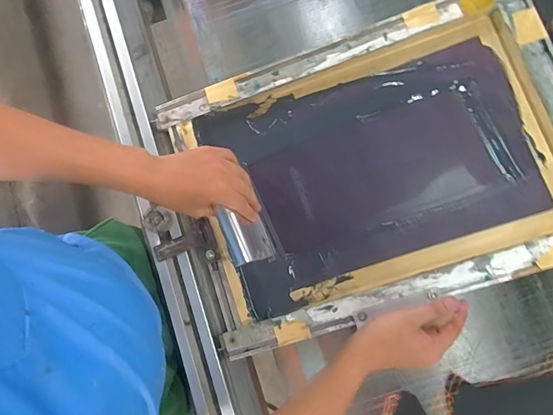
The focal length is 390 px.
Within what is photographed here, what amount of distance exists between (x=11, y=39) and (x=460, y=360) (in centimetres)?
181.2

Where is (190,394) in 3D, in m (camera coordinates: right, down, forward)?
(-0.120, 0.261, 0.546)

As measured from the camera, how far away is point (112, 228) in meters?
0.581

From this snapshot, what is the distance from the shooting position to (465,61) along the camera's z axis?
0.563 m

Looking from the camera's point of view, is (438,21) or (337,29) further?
(337,29)

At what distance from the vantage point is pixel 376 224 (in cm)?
56.6

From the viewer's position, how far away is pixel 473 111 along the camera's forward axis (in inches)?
21.91

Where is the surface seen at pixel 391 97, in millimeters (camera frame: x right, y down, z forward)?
(170, -163, 579)

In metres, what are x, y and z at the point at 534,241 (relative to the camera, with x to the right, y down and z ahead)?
(0.331, 0.043, 0.510)

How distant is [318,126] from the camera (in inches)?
23.30

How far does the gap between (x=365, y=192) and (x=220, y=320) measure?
280mm

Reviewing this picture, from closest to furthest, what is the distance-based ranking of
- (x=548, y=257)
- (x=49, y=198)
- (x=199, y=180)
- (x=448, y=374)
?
(x=199, y=180), (x=548, y=257), (x=448, y=374), (x=49, y=198)

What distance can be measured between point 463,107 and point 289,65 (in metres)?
0.257

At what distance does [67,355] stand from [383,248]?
41.6cm

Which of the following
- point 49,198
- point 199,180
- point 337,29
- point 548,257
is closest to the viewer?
point 199,180

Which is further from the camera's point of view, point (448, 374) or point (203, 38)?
point (203, 38)

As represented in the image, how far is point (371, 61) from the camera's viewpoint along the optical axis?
0.586 meters

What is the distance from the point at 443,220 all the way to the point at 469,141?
117 mm

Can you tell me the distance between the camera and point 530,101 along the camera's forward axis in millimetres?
541

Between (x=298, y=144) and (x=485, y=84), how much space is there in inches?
10.92

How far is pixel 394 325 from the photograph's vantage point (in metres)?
0.450

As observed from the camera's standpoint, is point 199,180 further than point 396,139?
No

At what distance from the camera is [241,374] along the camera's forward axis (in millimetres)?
579
